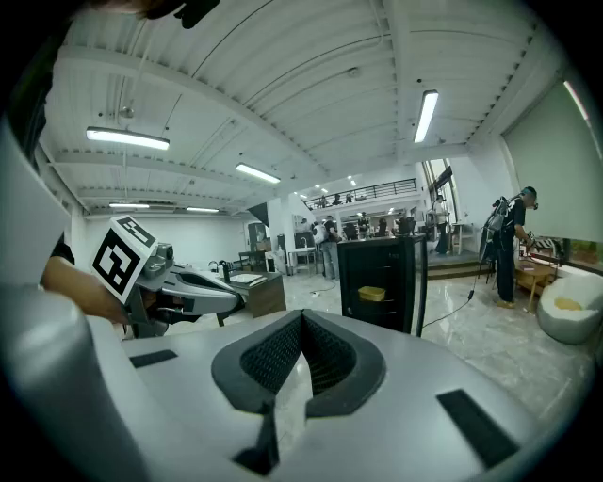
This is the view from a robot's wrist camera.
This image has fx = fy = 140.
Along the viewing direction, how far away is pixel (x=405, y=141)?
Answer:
2135 mm
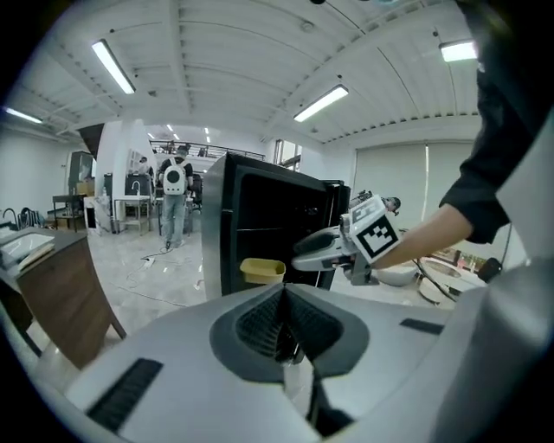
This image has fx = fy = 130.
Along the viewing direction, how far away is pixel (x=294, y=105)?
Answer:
2035 mm
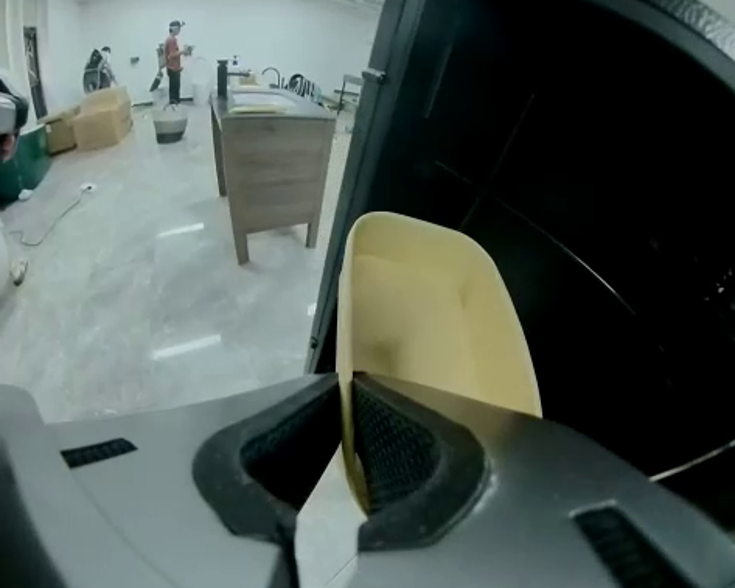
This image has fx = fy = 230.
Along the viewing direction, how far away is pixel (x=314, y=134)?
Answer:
809 mm
